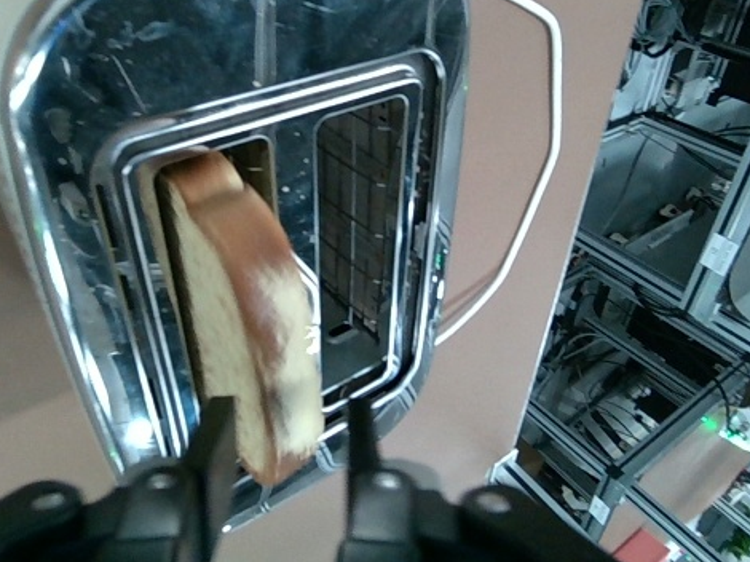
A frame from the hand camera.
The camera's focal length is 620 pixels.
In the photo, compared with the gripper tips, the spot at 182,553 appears lower.
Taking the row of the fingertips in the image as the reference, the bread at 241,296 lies above it.
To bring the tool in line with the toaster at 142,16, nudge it left.
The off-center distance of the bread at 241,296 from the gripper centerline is 1.3 cm to the left.
